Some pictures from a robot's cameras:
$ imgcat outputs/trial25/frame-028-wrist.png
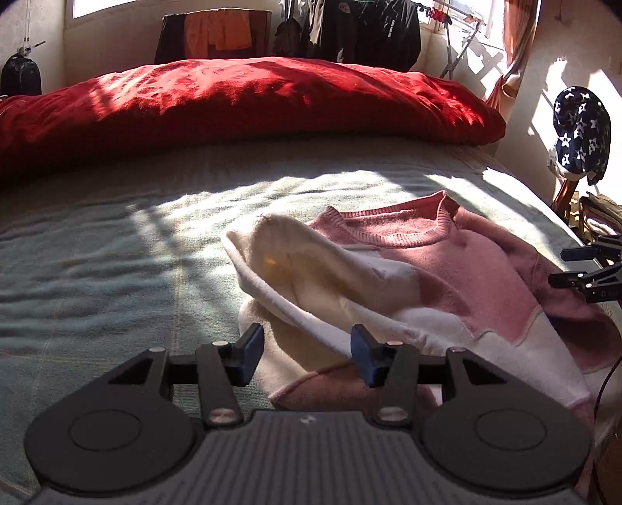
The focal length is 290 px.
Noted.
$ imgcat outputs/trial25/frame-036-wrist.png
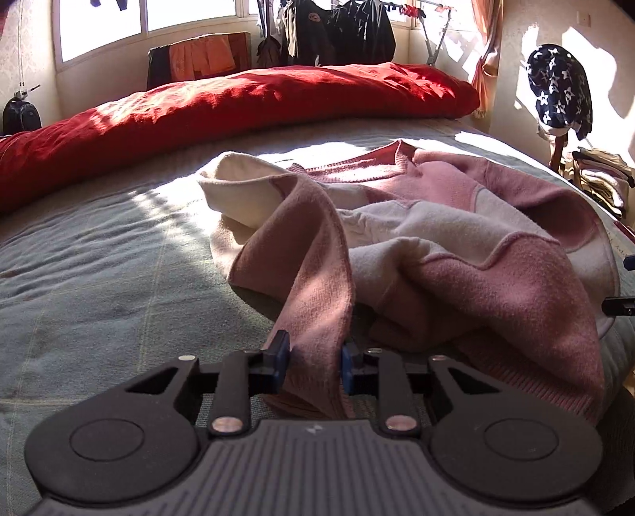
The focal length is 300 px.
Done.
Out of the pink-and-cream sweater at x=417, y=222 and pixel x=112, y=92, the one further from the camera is pixel x=112, y=92.
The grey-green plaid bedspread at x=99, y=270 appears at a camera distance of 11.5 in.
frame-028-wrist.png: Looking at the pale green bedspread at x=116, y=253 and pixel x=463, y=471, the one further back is the pale green bedspread at x=116, y=253.
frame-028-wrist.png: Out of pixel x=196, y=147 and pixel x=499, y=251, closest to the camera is pixel x=499, y=251.
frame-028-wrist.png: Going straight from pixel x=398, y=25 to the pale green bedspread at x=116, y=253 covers 74.0 in.
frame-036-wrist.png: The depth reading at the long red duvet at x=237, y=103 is 24.0 in.
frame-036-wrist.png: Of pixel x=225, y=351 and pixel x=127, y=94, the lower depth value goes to pixel x=225, y=351.
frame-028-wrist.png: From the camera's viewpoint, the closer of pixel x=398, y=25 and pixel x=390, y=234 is pixel x=390, y=234.
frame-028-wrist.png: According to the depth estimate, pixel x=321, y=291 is 10.2 in from the camera.
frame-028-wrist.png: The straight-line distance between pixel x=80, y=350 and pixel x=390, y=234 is 15.8 in.
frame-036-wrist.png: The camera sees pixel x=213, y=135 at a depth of 24.3 in.
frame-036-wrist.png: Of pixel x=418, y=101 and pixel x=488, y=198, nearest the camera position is pixel x=488, y=198.
